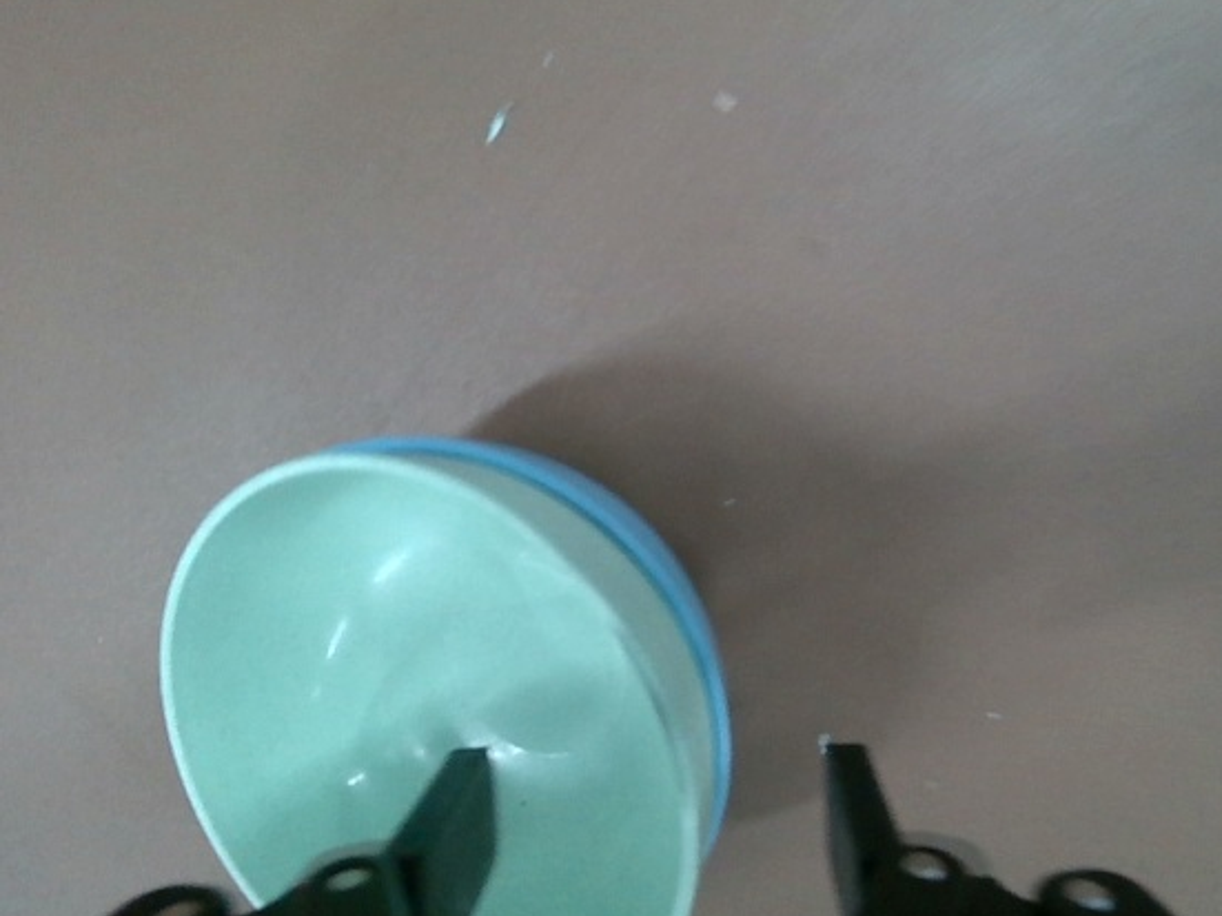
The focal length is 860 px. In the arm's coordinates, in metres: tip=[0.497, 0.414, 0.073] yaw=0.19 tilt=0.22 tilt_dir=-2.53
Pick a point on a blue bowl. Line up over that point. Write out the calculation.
Blue bowl: at (693, 668)
Spot straight below the gripper: (719, 648)
Error right in the picture: about 0.003 m
Error up in the picture: about 0.014 m (as if seen from straight overhead; perspective puts the point's pixel below the landing spot)
Picture right, in the arm's axes = (cos(yaw), sin(yaw)) = (cos(0.19), sin(0.19)) = (0.982, 0.189)
Picture up, in the arm's axes = (-sin(yaw), cos(yaw)) = (-0.189, 0.982)
Move = error right * picture right + error up * picture up = 0.003 * (0.982, 0.189) + 0.014 * (-0.189, 0.982) = (0.000, 0.014) m
New position = tip + move = (0.497, 0.414) + (0.000, 0.014) = (0.497, 0.428) m
Distance to move = sqrt(0.000^2 + 0.014^2) = 0.014 m
Lined up before the move (within 0.02 m)? 0.014 < 0.02, so yes
